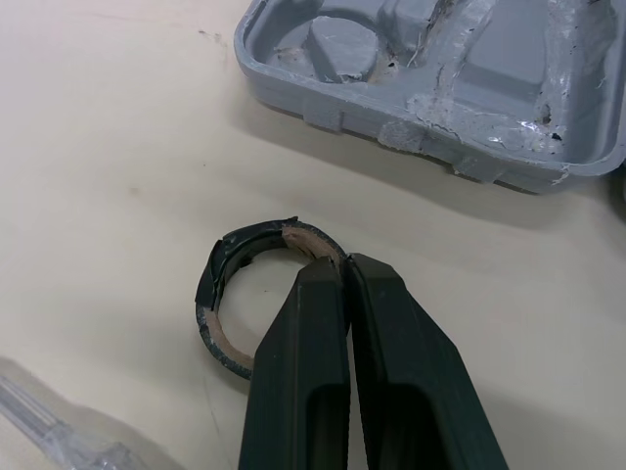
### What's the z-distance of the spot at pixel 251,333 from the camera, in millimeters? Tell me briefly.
The spot at pixel 251,333 appears at a camera distance of 108mm.

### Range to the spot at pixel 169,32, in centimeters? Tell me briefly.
The camera is separated from the spot at pixel 169,32 by 15.7cm.

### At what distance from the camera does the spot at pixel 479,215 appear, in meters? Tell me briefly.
In camera coordinates, the spot at pixel 479,215 has a depth of 0.122m.

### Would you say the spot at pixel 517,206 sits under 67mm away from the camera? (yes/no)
no

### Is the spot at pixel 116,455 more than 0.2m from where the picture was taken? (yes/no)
no

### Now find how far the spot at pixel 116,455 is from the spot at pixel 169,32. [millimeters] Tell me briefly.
The spot at pixel 169,32 and the spot at pixel 116,455 sit about 153mm from each other.

